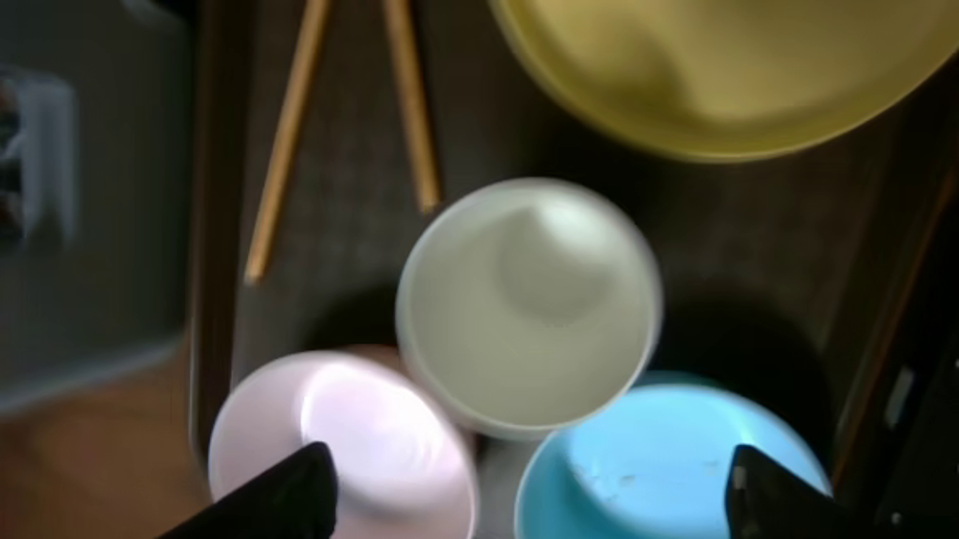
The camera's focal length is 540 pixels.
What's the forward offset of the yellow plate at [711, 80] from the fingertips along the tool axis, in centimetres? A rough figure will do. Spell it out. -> Sixteen centimetres
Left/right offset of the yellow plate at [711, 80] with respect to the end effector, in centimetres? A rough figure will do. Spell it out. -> Right: seven centimetres
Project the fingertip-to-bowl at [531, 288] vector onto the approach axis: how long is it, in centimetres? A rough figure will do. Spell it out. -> Fifteen centimetres
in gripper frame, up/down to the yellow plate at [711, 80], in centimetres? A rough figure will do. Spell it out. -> Up: six centimetres
